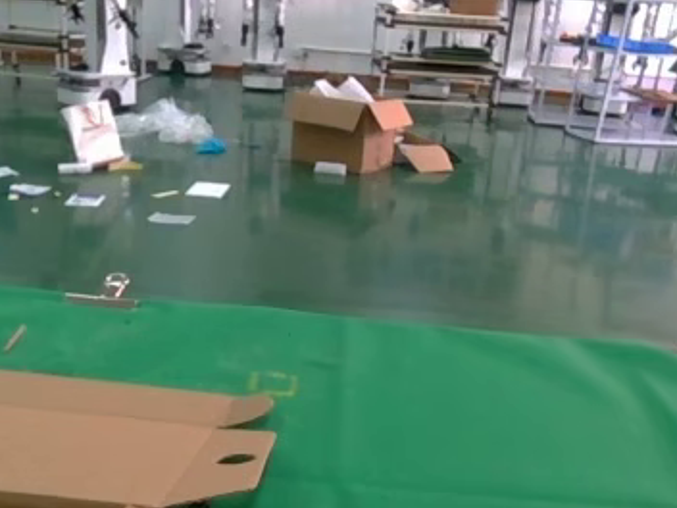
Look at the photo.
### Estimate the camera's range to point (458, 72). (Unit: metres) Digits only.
5.44

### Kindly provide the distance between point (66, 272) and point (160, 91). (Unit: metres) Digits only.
3.20

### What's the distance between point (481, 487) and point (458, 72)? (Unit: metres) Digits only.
5.19

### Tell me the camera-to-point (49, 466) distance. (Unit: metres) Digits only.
0.44

